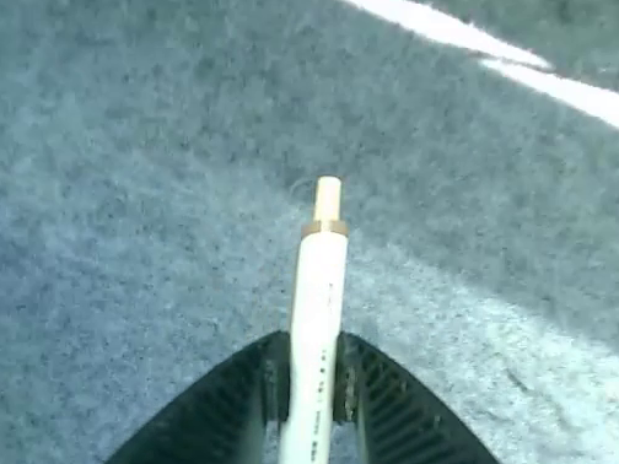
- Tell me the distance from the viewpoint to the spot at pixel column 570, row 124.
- 0.179 meters
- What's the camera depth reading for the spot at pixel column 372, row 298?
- 0.187 meters
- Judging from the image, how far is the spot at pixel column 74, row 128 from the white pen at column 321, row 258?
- 0.122 meters
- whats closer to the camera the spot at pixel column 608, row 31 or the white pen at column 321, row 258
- the white pen at column 321, row 258
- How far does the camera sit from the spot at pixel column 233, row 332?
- 0.192 meters
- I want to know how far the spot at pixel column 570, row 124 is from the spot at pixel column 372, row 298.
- 0.087 meters
